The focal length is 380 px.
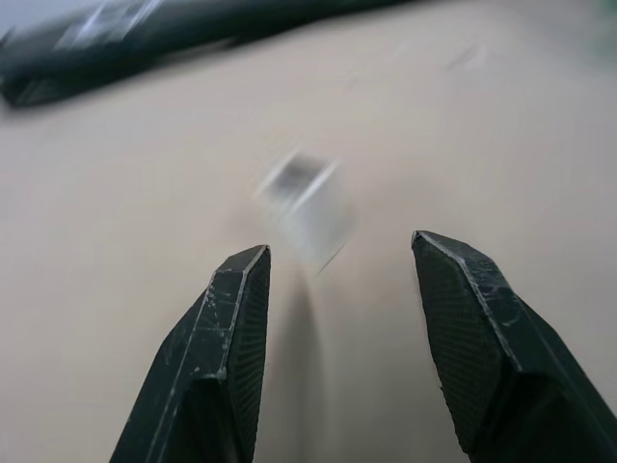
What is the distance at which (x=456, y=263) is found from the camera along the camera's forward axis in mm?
74

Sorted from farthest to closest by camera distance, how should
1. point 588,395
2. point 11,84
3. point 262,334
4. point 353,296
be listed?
1. point 11,84
2. point 353,296
3. point 262,334
4. point 588,395

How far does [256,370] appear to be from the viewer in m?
0.073

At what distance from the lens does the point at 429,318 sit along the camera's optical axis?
0.089 meters

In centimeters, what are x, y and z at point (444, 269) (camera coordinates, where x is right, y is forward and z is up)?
(2.8, 7.9, -0.8)

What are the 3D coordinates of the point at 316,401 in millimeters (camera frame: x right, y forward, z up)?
(2, 95, -42)

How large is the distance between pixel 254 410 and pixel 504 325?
4.7 cm

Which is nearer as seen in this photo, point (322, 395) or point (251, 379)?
point (251, 379)

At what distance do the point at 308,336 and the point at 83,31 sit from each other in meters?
0.356

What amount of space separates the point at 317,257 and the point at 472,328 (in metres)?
0.066

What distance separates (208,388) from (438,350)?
0.162 feet

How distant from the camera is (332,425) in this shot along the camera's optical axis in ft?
0.291

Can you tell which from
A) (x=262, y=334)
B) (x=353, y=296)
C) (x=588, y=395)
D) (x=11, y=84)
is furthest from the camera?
(x=11, y=84)

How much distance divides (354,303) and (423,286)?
0.025 metres

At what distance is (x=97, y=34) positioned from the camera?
0.314 m

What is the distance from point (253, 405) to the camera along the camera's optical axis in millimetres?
69

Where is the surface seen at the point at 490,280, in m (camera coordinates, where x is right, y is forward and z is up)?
(0.033, 0.069, -0.009)

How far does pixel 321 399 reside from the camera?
0.095 m

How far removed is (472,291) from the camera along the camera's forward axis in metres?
0.068

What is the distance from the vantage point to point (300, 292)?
0.122m

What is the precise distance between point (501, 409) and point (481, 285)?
0.020 m

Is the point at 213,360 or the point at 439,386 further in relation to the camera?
the point at 439,386

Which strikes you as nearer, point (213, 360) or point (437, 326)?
point (213, 360)
